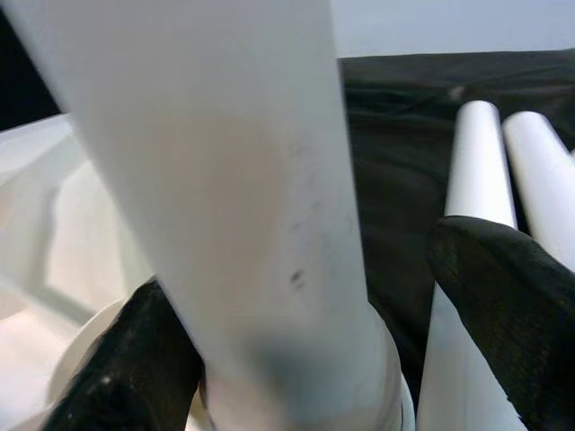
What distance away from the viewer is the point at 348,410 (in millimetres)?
71

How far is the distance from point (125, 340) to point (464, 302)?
0.224ft

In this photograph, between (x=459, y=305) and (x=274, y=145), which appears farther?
(x=459, y=305)

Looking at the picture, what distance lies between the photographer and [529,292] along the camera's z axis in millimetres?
63

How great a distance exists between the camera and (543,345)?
2.35 inches

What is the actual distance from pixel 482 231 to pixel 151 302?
68 mm

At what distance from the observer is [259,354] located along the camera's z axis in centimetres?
6.3

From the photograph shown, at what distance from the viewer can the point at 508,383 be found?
6.6 centimetres

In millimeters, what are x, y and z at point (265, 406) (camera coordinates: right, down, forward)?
(-5, 37, 68)

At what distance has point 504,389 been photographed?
67 mm

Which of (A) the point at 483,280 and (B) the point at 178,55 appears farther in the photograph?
(A) the point at 483,280

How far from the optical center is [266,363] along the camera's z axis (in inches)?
2.50

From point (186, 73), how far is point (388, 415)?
0.081 metres

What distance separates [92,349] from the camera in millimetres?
61

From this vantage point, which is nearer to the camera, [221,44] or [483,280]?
[221,44]

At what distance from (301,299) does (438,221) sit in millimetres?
49

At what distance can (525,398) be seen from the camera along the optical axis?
63 mm

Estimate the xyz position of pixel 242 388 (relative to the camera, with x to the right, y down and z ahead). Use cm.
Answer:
(-0.9, 3.3, 6.7)

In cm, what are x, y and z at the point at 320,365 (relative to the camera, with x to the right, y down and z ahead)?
(0.5, 2.8, 6.6)

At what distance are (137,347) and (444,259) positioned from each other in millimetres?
68
